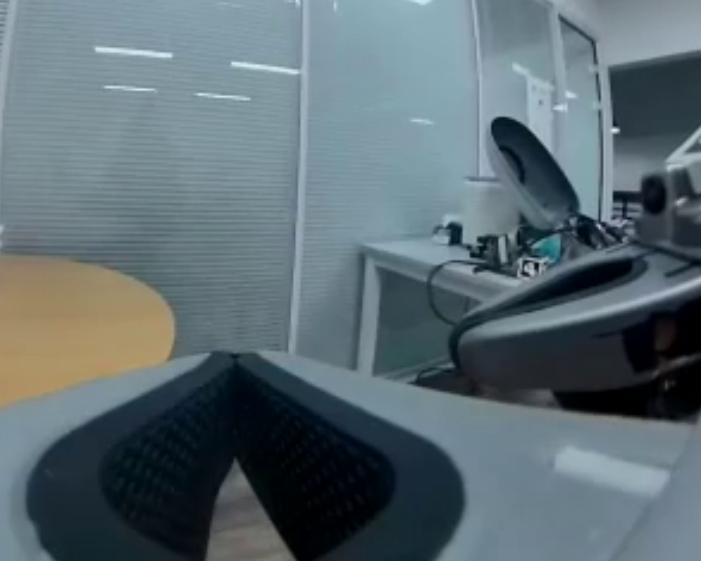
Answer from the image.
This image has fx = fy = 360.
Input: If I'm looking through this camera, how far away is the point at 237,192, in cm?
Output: Roughly 122.4 centimeters.
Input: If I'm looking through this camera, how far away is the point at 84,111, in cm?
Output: Roughly 83.4 centimeters.
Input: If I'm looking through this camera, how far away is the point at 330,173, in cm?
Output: Roughly 142.8 centimeters.
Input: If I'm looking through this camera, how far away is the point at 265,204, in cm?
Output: Roughly 130.4 centimeters.
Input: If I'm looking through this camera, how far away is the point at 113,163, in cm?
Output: Roughly 94.1 centimeters.
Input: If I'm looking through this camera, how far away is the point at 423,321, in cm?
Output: Roughly 196.9 centimeters.
